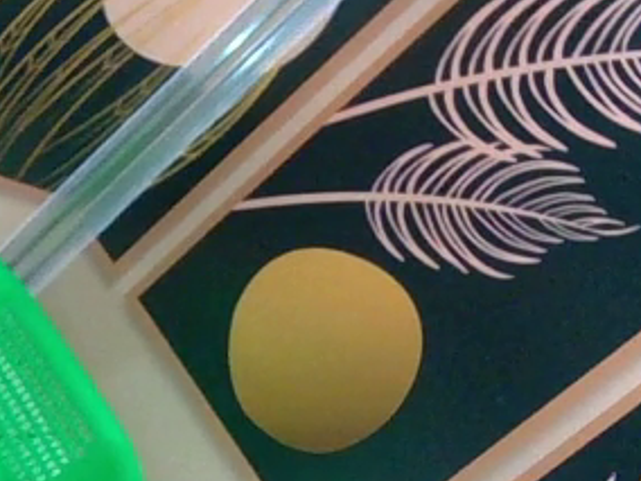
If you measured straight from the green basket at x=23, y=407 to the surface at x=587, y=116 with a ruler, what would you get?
around 49.7 centimeters
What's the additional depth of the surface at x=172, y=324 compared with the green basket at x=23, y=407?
around 15.2 centimeters
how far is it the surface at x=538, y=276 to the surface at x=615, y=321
around 6.9 centimeters
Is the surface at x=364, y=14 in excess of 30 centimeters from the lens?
yes
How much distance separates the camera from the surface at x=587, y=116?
around 71.8 centimeters
